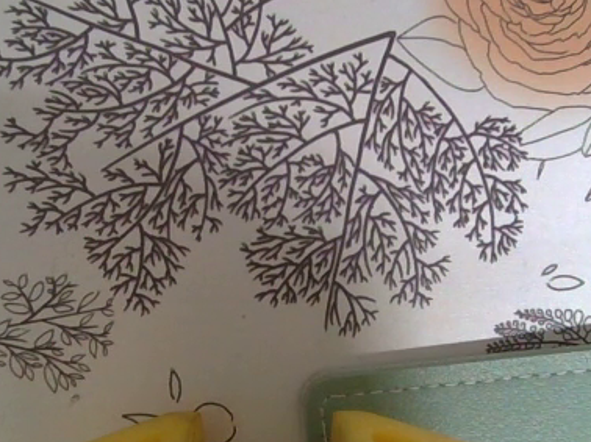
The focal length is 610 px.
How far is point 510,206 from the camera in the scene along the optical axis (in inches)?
3.98

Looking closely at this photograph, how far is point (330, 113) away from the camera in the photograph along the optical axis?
9.6 cm

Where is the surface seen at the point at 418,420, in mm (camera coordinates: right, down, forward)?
(19, 32, 99)

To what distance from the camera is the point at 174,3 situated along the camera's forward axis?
3.62 inches

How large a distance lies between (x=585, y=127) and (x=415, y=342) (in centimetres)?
4.5

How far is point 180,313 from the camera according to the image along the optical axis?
0.093m

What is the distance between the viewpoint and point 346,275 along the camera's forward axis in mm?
97

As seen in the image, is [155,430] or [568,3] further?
[568,3]

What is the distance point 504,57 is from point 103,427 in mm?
86

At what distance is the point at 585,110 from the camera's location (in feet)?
0.337

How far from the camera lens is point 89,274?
9.1cm

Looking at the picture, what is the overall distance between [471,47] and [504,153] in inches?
0.71

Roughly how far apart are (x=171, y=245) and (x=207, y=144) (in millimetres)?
17

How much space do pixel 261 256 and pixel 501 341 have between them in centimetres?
4.2

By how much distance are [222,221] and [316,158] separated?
1.8 cm

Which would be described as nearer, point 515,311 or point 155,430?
point 155,430

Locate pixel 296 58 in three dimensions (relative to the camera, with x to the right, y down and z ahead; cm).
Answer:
(0.0, -2.5, 9.5)

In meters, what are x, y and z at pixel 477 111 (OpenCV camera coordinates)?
(0.029, -0.018, 0.100)

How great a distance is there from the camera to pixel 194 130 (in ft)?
0.305

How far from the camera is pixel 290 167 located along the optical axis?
0.313ft
